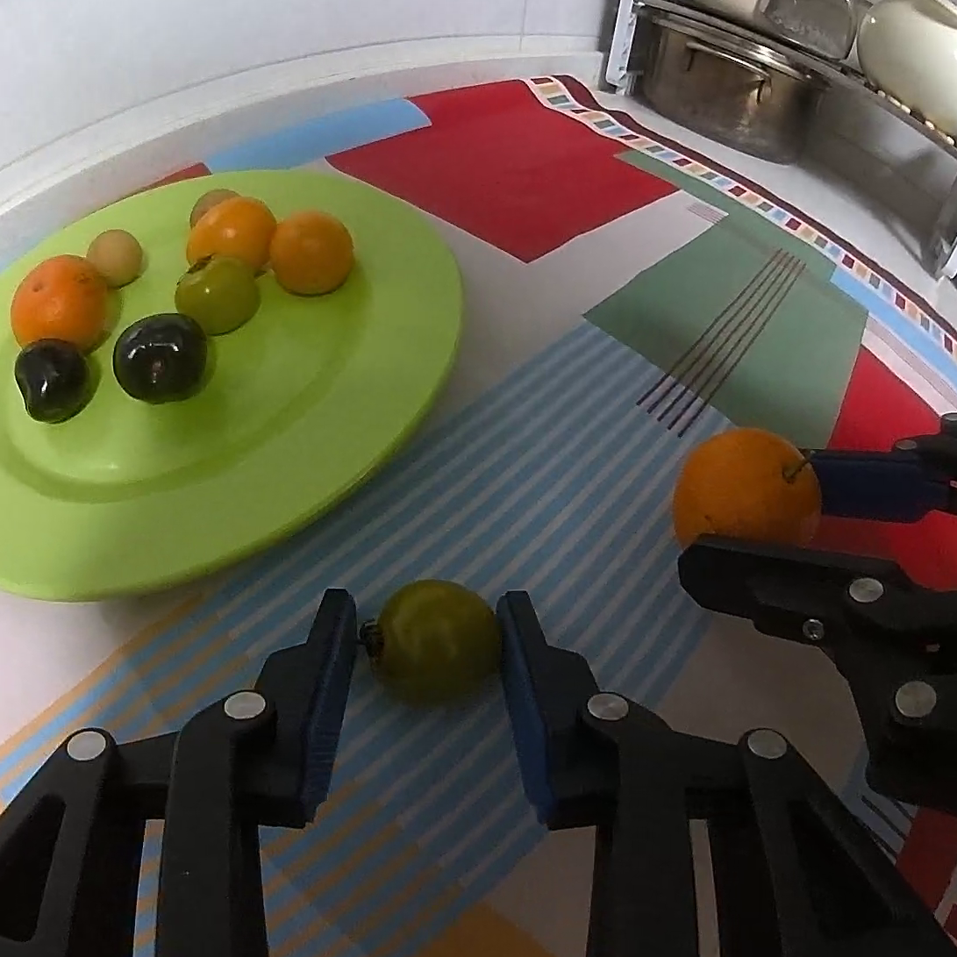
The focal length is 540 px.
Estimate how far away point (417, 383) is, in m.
0.15
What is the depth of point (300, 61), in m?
0.26
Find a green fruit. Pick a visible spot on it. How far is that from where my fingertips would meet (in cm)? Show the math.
Where the fingertips would meet: pixel (424, 609), depth ≈ 13.1 cm
Green fruit: pixel (433, 643), depth ≈ 10.5 cm
Ahead = object depth − fingertip depth = 10.5 − 13.1 = -2.6 cm
Right of the fingertips ≈ 0.2 cm
Down from the fingertips ≈ 0.0 cm
Distance = √(ahead² + right² + down²) = √((-2.6)² + 0.2² + 0.0²) = 2.6 cm
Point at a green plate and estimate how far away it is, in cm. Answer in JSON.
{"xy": [132, 496], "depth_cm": 13.6}
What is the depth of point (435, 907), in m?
0.09
